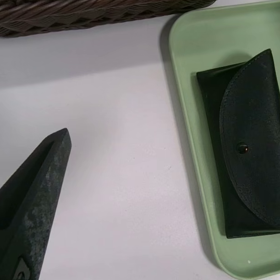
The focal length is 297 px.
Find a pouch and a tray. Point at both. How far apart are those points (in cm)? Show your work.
Pouch: pixel (257, 152), depth ≈ 26.2 cm
Tray: pixel (275, 256), depth ≈ 28.7 cm
Gap in the image plane ≈ 10.6 cm
Depth gap = 28.7 - 26.2 = 2.5 cm
Straight-line distance = √(gap in the image plane² + depth gap²) = √(10.6² + 2.5²) = 10.9 cm
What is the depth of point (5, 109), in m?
0.28
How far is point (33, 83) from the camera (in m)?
0.28
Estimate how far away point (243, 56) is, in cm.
31.0
